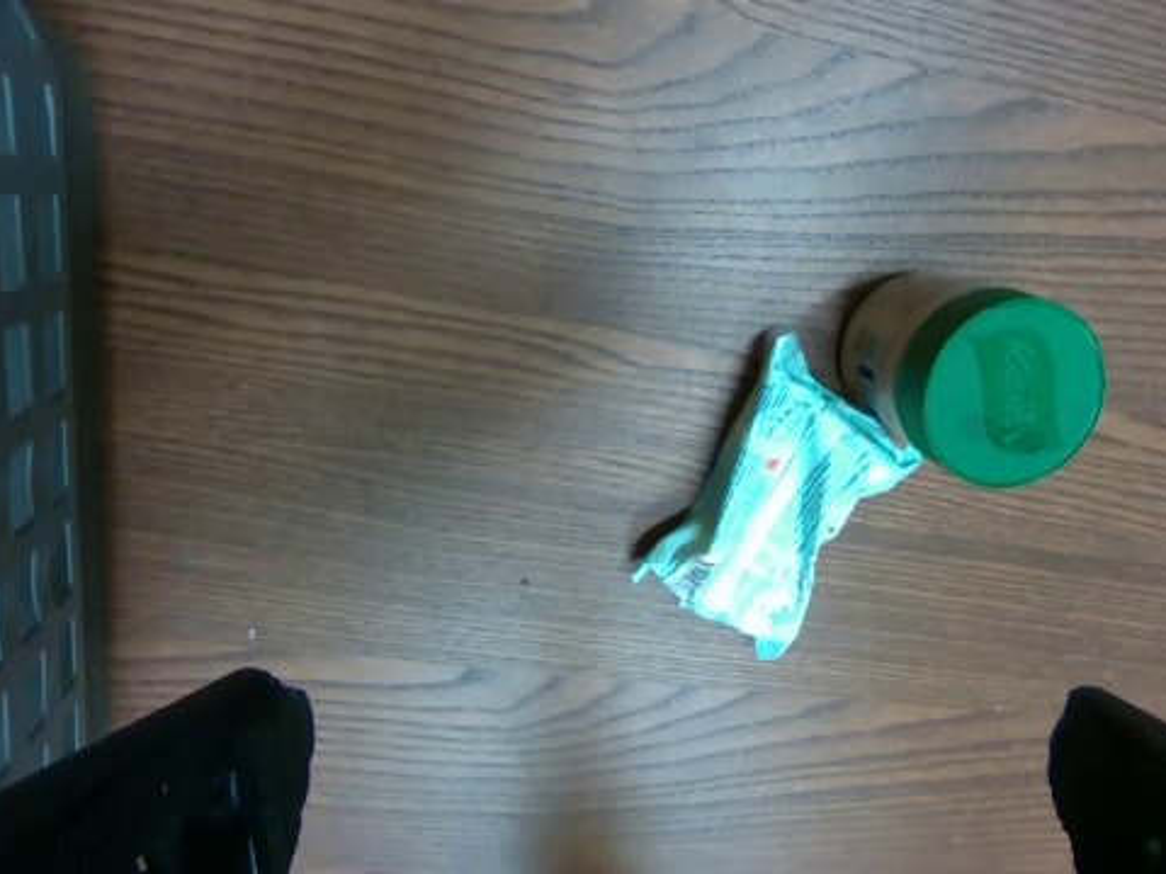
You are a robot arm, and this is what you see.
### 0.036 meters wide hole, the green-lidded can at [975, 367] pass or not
no

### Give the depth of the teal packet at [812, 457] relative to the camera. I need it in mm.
312 millimeters

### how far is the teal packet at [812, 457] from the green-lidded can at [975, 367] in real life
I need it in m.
0.078 meters

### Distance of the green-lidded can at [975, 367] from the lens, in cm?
25.4 centimeters

